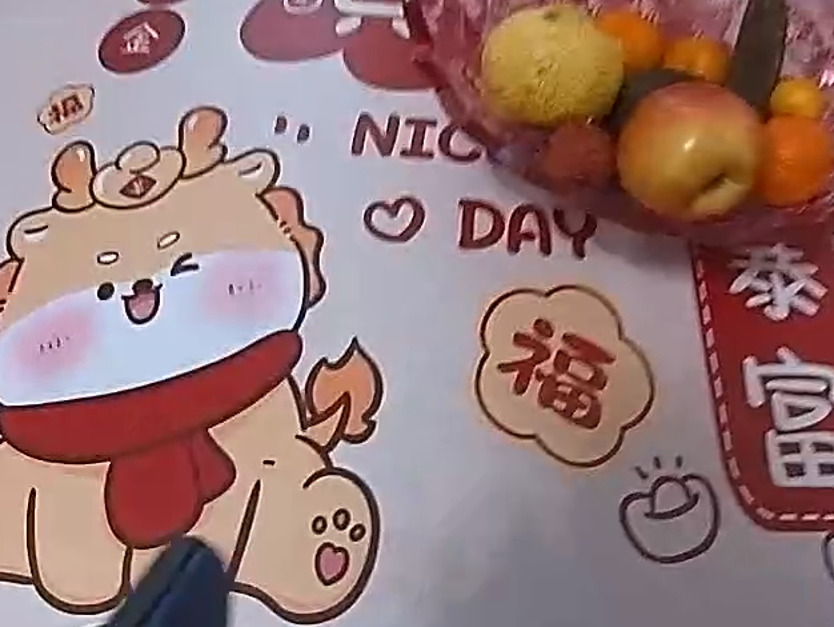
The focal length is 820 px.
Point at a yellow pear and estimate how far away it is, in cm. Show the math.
Pixel: (550, 64)
Edge pixels: (480, 66), (625, 66)
Apparent size = 625 − 480 = 145 px
Physical size ≈ 6.8 cm
Depth = focal length × physical size / apparent size = 820 × 6.8 / 145 = 38.5 cm
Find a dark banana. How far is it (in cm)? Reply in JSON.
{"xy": [757, 38], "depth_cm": 43.5}
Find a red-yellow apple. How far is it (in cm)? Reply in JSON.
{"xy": [690, 151], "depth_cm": 33.4}
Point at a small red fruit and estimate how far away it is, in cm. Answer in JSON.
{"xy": [577, 151], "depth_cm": 36.5}
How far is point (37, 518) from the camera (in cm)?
29.4
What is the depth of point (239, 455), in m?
0.325
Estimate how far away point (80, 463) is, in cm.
31.1
